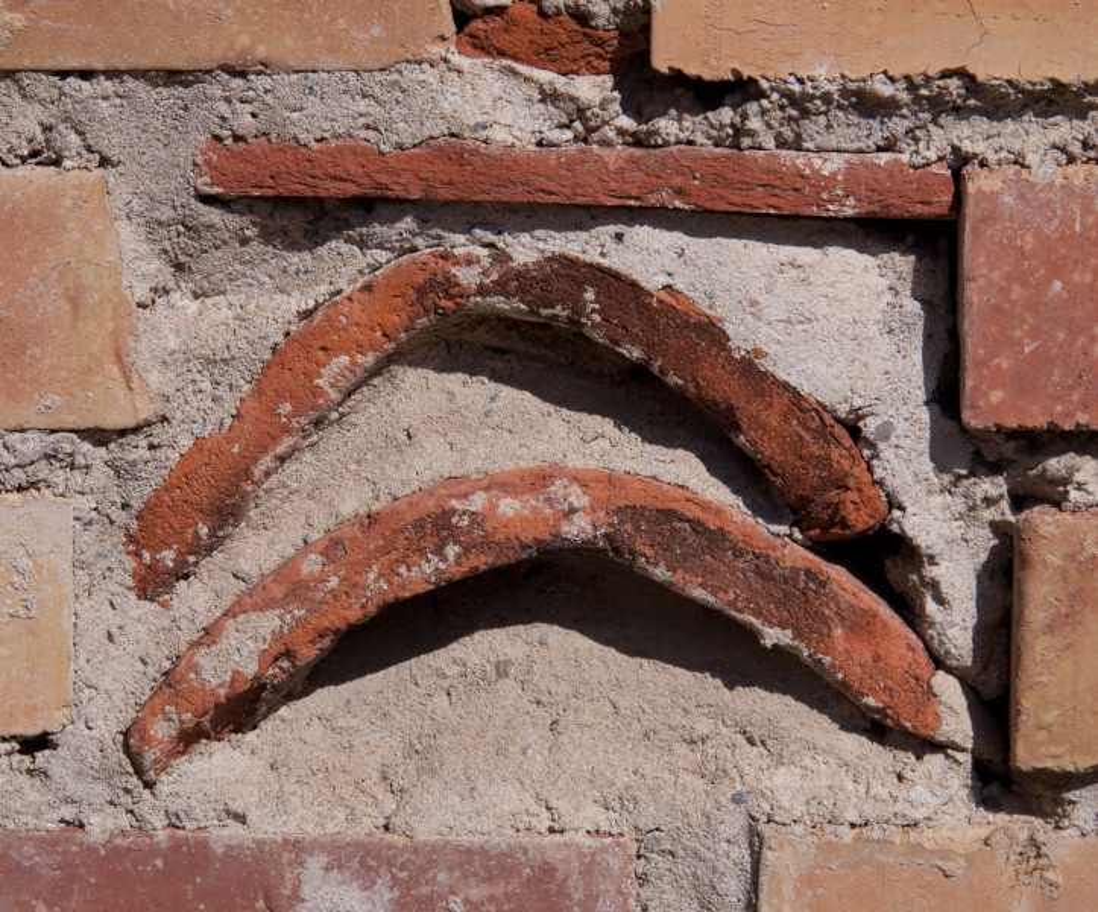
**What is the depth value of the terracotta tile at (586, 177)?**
about 402 millimeters

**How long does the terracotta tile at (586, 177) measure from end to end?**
about 193 millimeters

